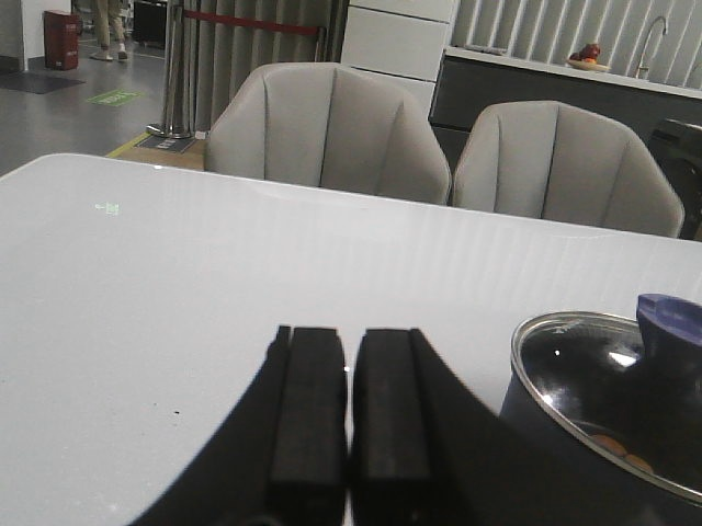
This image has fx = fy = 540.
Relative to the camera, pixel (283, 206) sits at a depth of 30.1 in.
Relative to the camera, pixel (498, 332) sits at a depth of 21.0 in.
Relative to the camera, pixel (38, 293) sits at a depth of 18.4 in.
